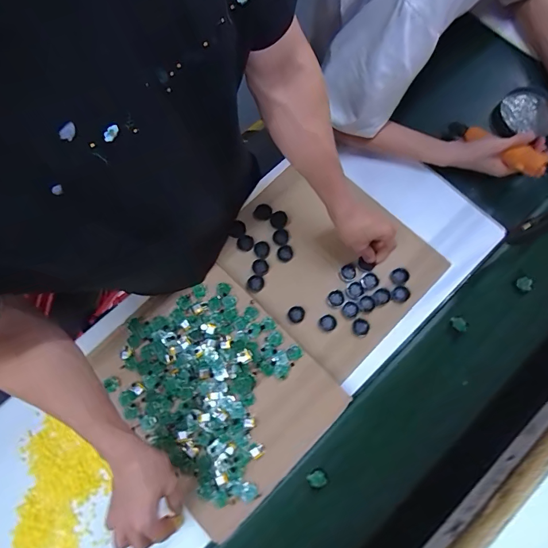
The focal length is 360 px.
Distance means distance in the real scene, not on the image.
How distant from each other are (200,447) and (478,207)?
0.634 meters

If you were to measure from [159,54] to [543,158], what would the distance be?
0.635m

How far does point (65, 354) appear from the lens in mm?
421

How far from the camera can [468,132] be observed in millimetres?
667

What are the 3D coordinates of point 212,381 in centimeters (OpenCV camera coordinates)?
(-10.0, 17.4, 58.8)

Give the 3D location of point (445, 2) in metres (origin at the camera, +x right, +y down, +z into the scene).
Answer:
(0.212, -0.336, 0.449)

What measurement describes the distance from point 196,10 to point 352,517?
28.96 inches

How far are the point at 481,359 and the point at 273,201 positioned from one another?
0.459 metres

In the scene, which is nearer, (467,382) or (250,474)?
(250,474)

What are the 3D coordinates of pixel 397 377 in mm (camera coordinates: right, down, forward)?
(223, 185, 653)

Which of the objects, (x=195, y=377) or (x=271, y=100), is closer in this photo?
(x=271, y=100)

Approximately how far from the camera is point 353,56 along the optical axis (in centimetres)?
55.7

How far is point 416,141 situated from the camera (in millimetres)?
690

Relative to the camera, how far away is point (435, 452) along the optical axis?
0.612 meters

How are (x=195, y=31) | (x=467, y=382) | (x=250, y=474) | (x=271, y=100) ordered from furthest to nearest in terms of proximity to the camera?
(x=467, y=382), (x=250, y=474), (x=271, y=100), (x=195, y=31)

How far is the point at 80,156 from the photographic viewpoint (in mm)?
256

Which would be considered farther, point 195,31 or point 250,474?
point 250,474

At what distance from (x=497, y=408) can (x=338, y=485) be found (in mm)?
301

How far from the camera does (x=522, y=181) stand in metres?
0.681

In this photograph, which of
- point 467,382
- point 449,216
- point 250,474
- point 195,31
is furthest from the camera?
point 449,216

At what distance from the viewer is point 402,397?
64.6 centimetres

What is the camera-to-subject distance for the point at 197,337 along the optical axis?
1.969 ft

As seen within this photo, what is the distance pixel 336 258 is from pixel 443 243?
8.30 inches
